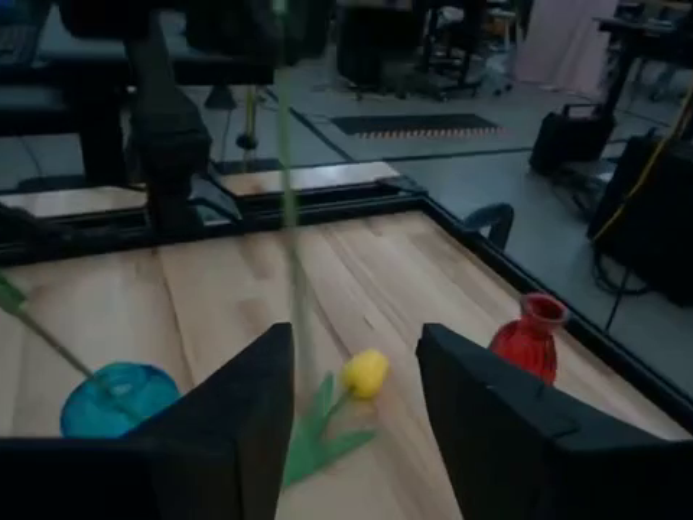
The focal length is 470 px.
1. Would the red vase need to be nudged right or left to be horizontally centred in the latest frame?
left
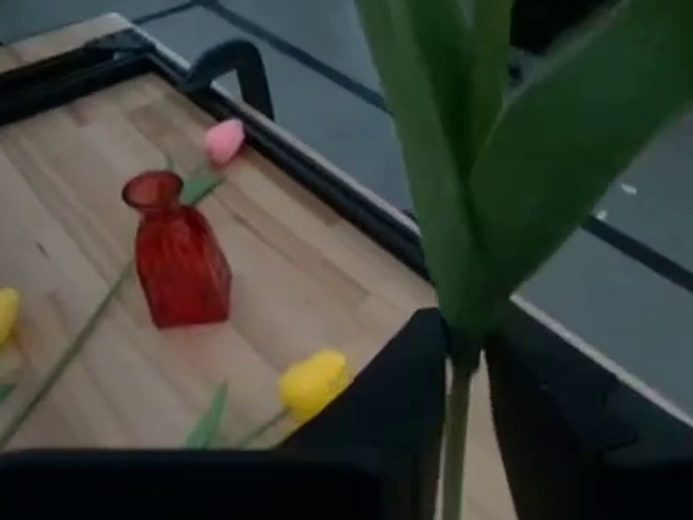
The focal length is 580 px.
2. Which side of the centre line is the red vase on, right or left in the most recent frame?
left
